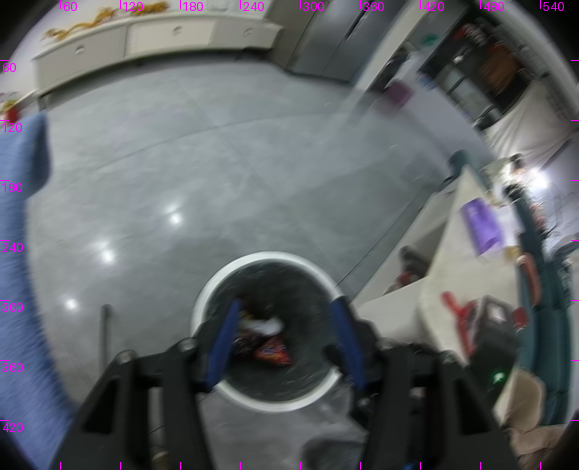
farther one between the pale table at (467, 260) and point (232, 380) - the pale table at (467, 260)
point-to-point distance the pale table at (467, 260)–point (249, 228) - 58.0 cm
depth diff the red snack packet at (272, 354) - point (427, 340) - 18.0 cm
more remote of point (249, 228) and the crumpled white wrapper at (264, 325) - point (249, 228)
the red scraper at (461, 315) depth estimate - 24.1 cm
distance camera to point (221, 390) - 23.1 cm
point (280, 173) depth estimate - 82.2 cm
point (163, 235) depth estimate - 54.7 cm
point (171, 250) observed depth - 53.8 cm
